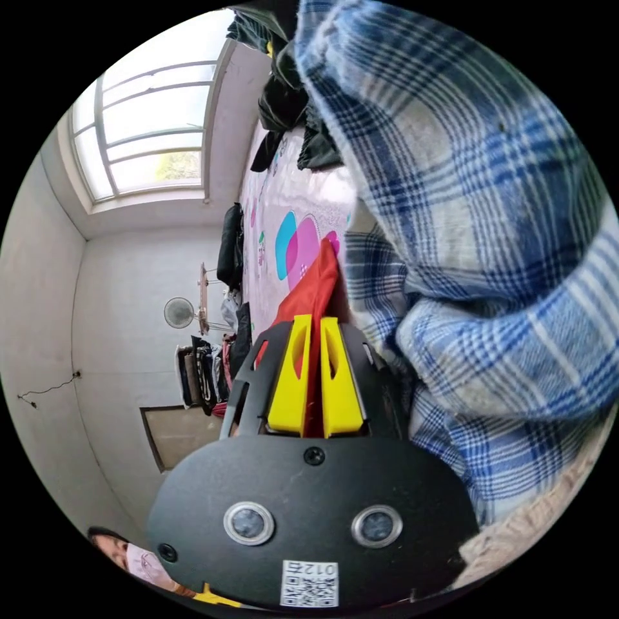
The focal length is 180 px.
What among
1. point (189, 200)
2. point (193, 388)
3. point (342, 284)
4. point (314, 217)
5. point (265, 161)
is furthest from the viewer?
point (189, 200)

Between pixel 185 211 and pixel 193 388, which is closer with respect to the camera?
pixel 193 388

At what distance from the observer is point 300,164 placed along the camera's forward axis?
230 mm

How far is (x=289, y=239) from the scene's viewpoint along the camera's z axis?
13.47 inches

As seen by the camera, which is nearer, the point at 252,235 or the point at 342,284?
the point at 342,284

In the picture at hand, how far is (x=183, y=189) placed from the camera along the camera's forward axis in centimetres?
162.2

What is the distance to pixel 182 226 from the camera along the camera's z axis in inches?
80.90

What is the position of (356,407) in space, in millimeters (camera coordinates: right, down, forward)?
(17, 35, 64)

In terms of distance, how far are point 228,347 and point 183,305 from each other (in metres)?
0.555

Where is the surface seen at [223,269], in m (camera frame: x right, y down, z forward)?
(-0.613, -0.321, 1.151)

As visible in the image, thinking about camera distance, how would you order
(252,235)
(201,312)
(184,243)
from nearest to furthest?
(252,235)
(201,312)
(184,243)

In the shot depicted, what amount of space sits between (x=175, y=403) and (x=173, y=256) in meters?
1.899

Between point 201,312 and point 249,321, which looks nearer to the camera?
point 249,321

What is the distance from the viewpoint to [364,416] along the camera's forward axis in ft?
0.198

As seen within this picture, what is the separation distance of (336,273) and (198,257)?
2.588 meters

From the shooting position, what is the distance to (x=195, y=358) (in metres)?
1.061

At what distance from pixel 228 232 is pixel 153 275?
160.6 cm

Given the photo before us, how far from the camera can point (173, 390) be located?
1.713 metres

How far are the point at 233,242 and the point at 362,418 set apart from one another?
1.387 meters

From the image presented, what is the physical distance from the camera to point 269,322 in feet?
1.659

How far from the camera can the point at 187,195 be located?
5.413 feet

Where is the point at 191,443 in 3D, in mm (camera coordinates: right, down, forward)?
(-1529, 1631, 1661)

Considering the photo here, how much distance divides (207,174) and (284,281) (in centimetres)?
209.7
